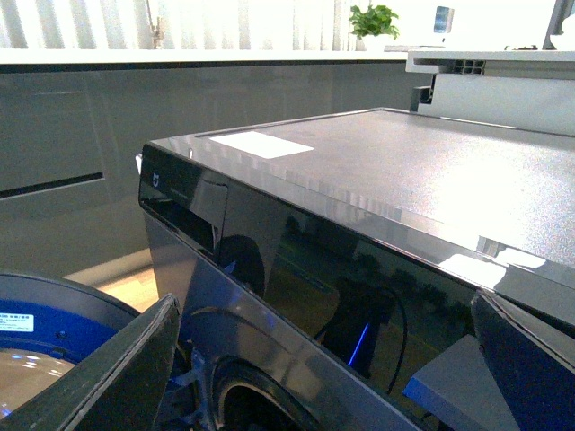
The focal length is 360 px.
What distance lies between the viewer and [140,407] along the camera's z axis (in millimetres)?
80

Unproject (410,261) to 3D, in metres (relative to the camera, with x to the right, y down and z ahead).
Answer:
(0.066, 0.023, 0.194)

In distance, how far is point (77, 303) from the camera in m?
0.425

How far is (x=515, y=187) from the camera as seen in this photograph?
0.309m

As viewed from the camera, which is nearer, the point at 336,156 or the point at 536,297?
the point at 536,297

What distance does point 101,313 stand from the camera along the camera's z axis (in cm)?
43.7

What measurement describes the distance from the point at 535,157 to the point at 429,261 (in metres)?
0.313

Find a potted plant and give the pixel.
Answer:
(373, 18)

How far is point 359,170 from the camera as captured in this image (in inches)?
13.71

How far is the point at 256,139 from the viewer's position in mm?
464

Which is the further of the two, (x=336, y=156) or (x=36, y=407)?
(x=336, y=156)

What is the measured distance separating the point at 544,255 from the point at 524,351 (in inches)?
5.91

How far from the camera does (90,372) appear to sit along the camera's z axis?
7.0cm

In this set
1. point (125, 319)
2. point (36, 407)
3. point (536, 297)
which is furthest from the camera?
point (125, 319)

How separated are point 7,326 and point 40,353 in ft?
0.178

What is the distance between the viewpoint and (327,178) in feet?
1.058

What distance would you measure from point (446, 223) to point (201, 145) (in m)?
0.301

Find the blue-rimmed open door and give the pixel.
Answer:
(63,306)

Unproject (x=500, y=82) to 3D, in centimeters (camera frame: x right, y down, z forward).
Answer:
(36.1, -23.4, 60.1)
